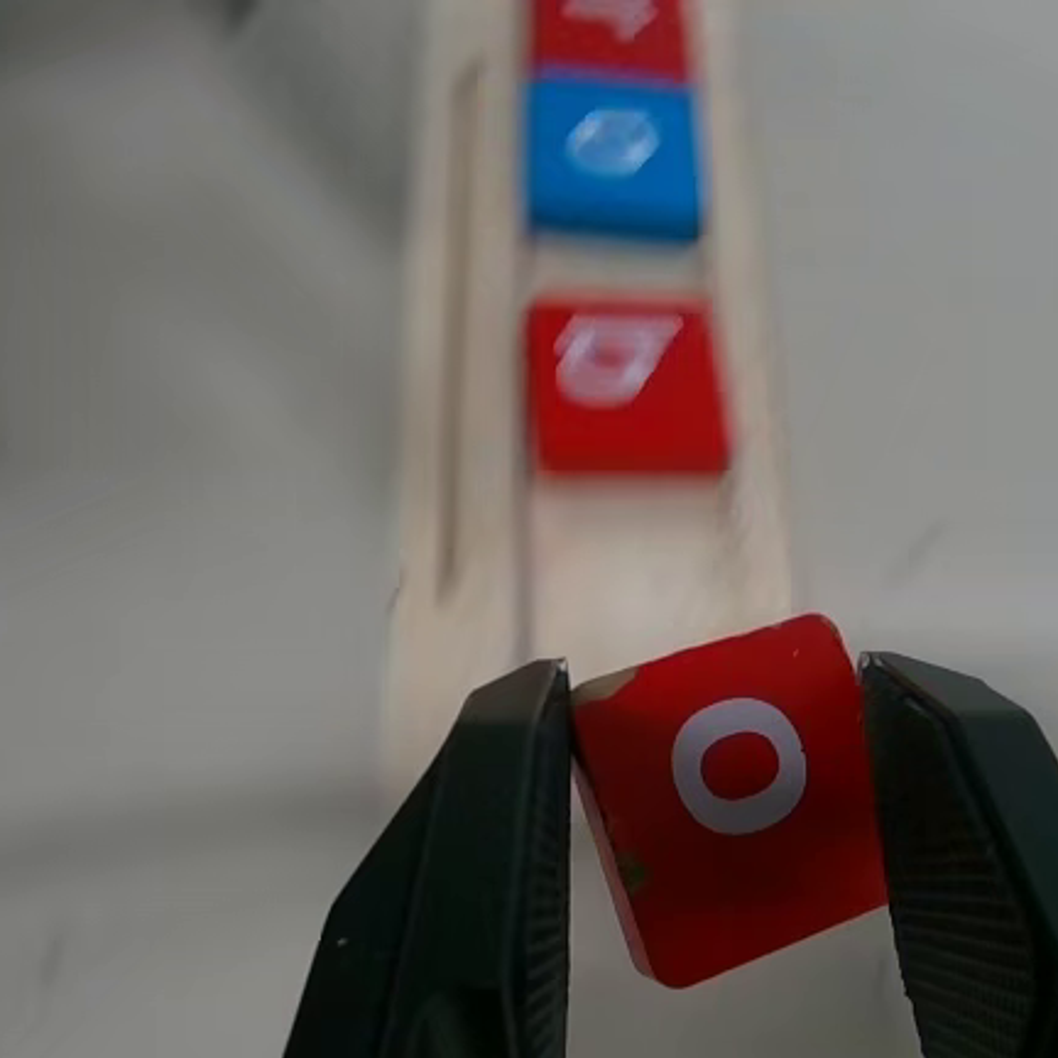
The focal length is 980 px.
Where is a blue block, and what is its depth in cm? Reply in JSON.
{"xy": [611, 145], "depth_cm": 16.8}
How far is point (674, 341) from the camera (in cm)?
15.5
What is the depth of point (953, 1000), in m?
0.074
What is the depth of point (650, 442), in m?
0.148
